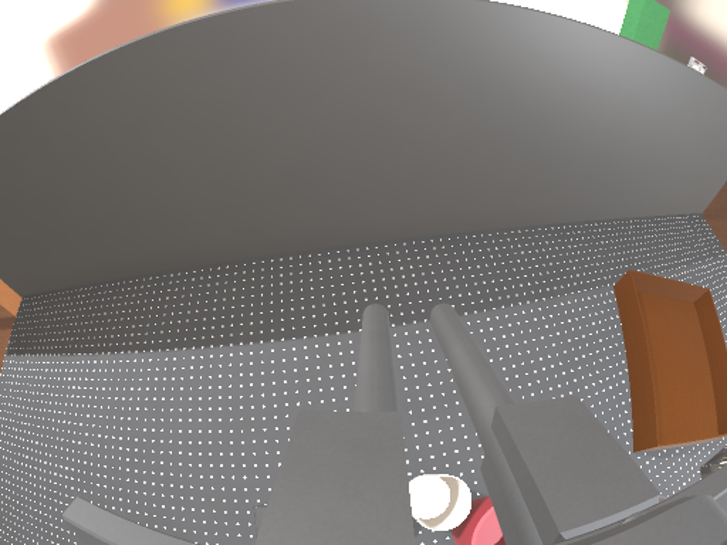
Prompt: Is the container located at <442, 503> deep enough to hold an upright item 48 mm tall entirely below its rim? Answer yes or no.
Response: yes

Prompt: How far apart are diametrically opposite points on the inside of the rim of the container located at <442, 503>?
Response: about 58 mm

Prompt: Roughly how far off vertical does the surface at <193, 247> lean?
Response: about 0°

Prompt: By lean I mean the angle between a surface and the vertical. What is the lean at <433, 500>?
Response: about 90°

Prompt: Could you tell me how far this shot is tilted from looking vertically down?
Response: about 34°

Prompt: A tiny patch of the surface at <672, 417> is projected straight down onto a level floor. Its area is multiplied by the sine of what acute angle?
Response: about 90°

